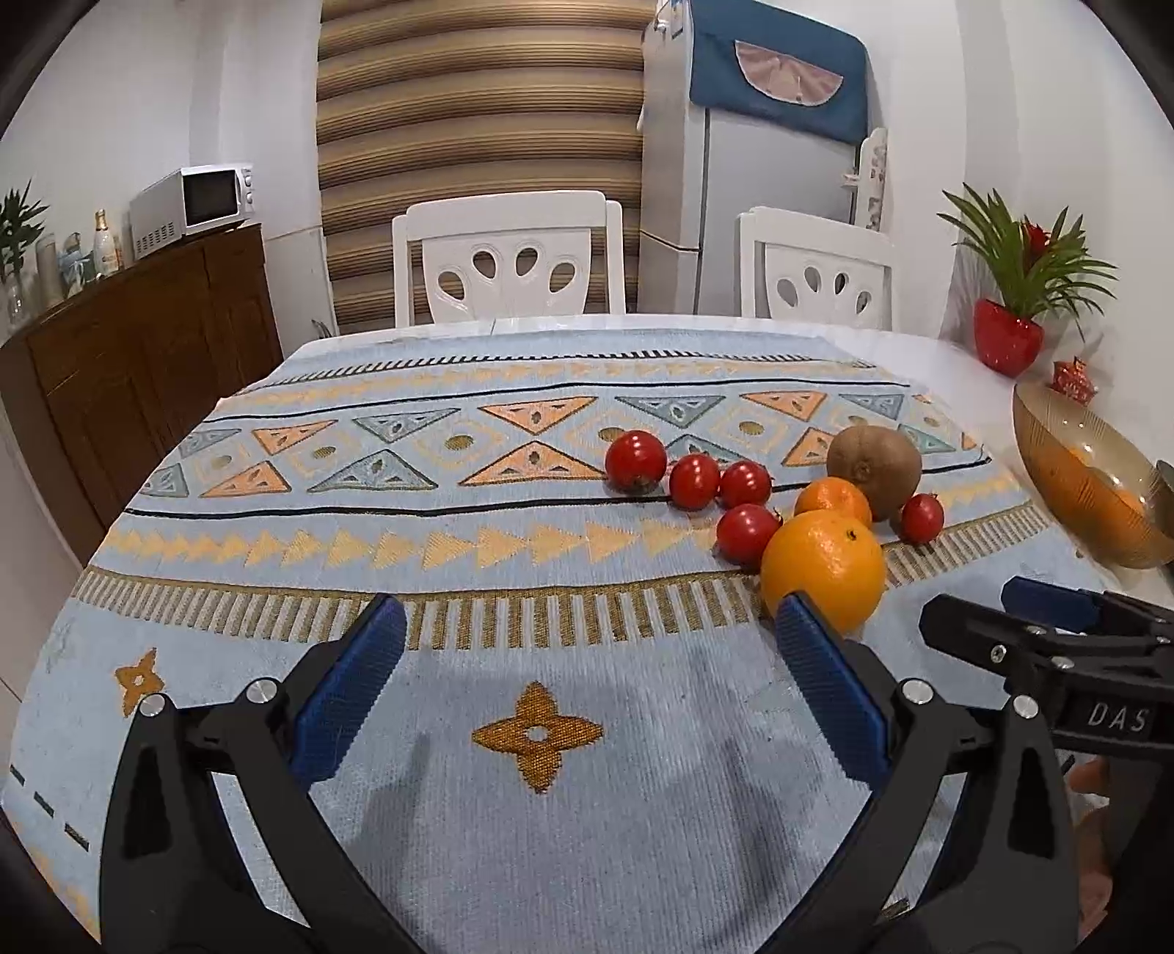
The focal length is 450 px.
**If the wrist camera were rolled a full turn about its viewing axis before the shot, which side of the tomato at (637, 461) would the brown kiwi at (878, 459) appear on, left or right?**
right

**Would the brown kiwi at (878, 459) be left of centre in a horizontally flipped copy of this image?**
yes

